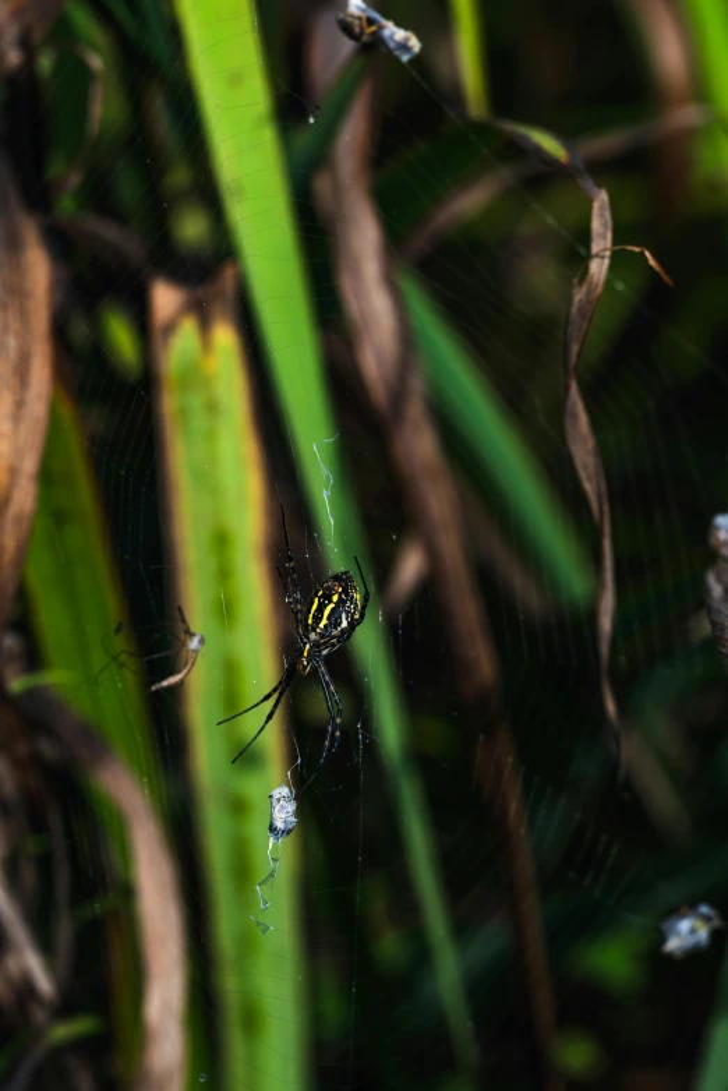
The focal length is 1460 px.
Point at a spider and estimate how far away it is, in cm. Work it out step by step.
Pixel: (315, 645)
Edge pixels: (301, 790), (354, 558)
Span in pixels = √((354 − 301)² + (790 − 558)²) = 238 px
Physical span ≈ 5.5 cm
Depth = focal length × physical span ÷ span in pixels = 1460 × 5.5 ÷ 238 = 33.7 cm
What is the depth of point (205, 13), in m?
0.257
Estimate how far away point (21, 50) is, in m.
0.284
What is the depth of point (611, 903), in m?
0.376
